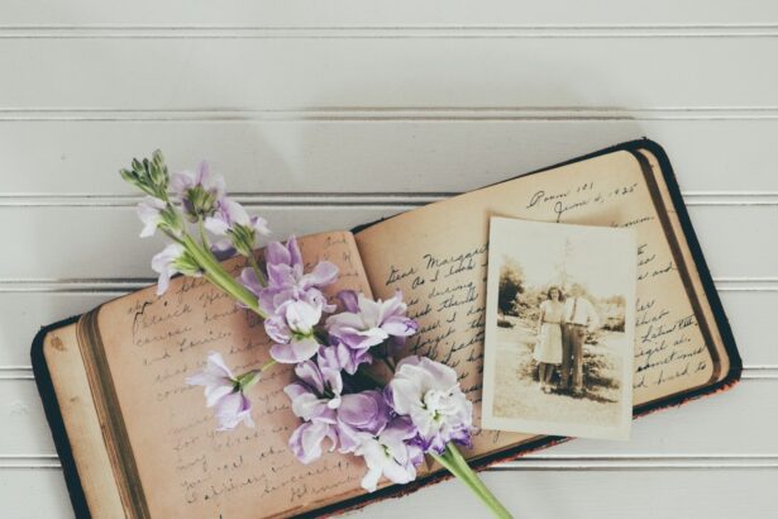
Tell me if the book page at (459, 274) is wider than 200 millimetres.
No

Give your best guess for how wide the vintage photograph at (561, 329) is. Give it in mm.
62 millimetres

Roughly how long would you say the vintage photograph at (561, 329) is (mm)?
89 millimetres

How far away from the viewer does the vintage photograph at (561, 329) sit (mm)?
430 millimetres

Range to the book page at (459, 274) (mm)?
431 millimetres

